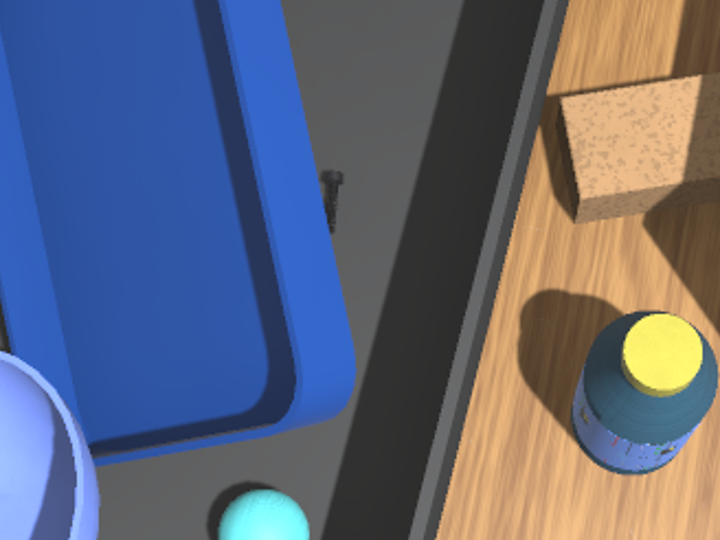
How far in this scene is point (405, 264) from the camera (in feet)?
2.630

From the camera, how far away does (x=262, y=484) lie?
0.776 m

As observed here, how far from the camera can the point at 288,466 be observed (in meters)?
0.778

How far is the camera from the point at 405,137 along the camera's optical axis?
2.688 ft

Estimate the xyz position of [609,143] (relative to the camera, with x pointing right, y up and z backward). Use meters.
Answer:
(0.113, 0.057, -0.775)

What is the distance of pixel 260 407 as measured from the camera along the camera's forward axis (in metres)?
0.705

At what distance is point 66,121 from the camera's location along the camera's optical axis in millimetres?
768

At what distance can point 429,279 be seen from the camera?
2.621 feet

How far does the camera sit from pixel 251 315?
2.306 feet

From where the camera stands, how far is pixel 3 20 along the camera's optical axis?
2.595 ft
